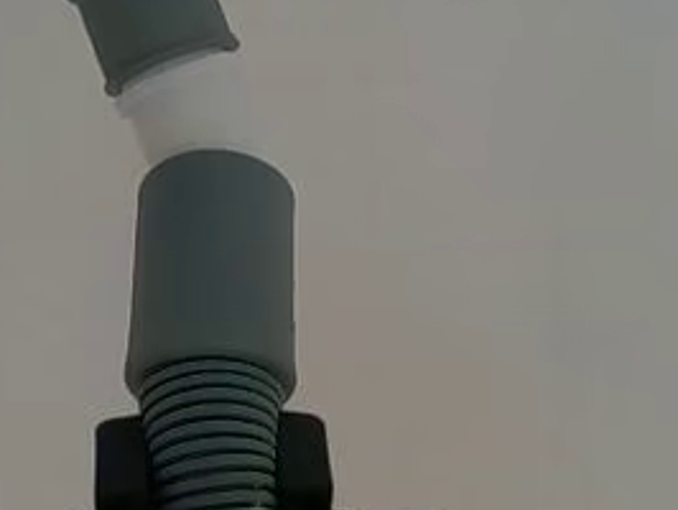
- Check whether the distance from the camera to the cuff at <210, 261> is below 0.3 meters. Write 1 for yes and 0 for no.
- 1
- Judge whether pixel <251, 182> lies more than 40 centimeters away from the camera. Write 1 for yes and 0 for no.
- 0
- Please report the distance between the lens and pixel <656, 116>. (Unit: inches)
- The depth is 16.7 inches.
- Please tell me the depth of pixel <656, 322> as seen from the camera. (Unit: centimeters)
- Estimated at 44.4 centimeters.
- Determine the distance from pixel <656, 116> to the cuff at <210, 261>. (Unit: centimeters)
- Around 30.0 centimeters, point to point.
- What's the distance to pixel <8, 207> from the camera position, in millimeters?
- Roughly 342 millimeters.
